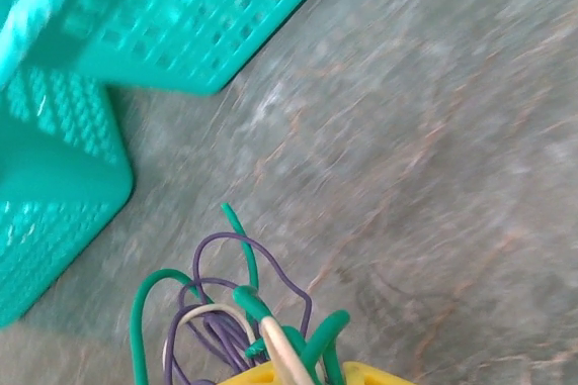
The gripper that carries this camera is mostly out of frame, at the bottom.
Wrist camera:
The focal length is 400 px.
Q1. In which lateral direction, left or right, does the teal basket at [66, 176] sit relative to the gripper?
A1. left

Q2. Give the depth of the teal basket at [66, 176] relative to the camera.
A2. 21.2 cm

